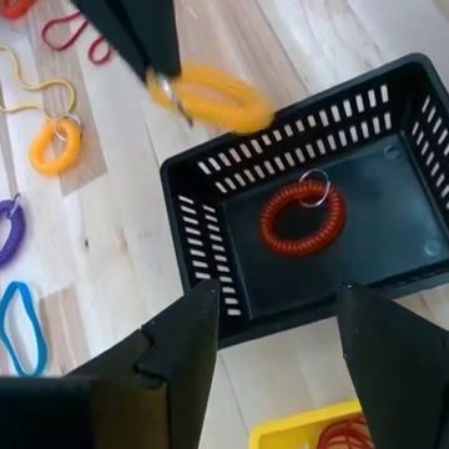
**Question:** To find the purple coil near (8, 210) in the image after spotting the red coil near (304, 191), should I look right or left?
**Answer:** left

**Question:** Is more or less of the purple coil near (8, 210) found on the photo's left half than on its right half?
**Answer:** more

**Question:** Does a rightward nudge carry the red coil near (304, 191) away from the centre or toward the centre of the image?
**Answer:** away from the centre

